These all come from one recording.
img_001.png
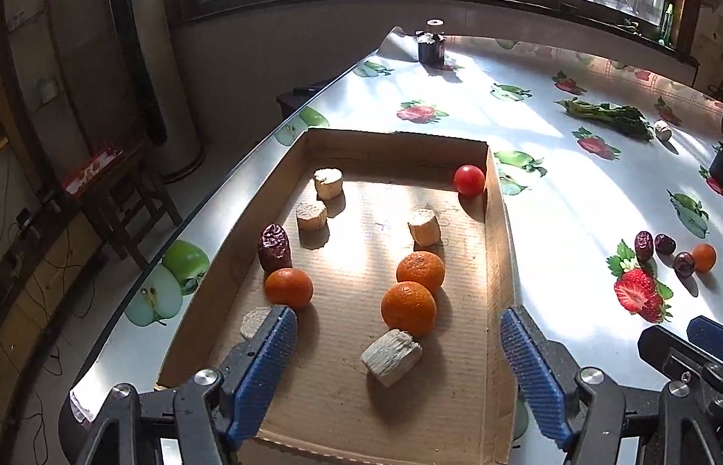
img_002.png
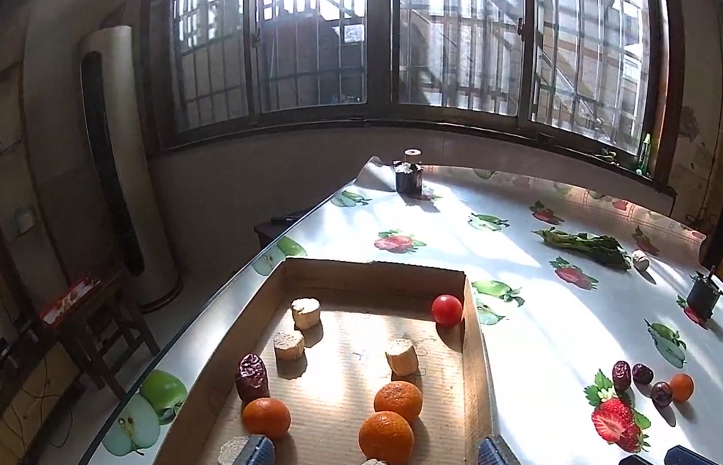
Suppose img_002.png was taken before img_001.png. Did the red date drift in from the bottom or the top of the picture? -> the bottom
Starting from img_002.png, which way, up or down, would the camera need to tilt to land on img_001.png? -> down
